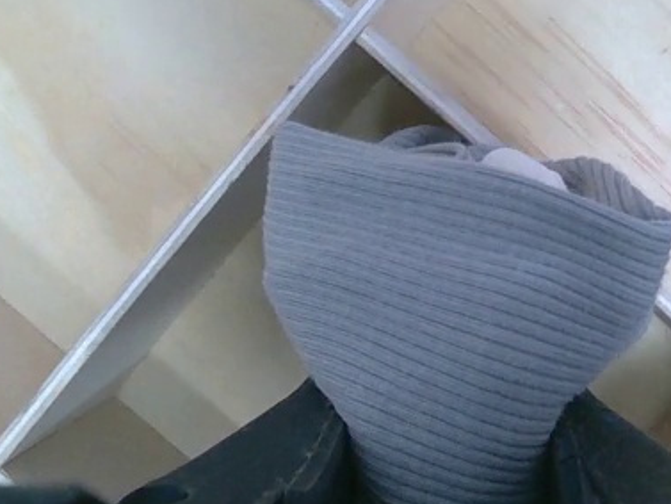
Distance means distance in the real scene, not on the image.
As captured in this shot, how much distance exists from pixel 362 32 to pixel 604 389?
0.327 ft

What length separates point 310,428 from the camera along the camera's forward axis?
9.8cm

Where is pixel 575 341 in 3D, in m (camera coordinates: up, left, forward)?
(-0.010, -0.028, 0.087)

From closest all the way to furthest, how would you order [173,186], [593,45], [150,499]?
[150,499] → [593,45] → [173,186]

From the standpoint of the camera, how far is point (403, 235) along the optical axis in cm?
9.2

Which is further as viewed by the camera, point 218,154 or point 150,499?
point 218,154

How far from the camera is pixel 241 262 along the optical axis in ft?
0.615

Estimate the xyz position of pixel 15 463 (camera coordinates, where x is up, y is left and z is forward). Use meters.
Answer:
(-0.041, 0.061, 0.159)

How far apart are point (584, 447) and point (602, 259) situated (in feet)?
0.073

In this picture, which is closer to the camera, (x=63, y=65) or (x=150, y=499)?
(x=150, y=499)

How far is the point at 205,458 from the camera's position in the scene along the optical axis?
0.297 ft

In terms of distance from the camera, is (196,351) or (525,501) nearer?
(525,501)

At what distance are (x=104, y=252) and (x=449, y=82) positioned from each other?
9.2cm

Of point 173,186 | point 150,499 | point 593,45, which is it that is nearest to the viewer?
point 150,499

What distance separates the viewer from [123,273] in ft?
0.639

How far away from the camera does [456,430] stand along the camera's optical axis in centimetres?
8.8

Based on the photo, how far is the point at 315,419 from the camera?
0.101 meters

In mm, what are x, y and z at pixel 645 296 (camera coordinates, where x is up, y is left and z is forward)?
(-5, -37, 89)

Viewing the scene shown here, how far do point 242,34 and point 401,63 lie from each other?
0.194 ft

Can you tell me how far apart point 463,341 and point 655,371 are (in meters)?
0.105

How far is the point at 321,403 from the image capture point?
0.106 m

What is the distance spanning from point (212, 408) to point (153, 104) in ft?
0.242

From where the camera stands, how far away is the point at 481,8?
17.1 cm
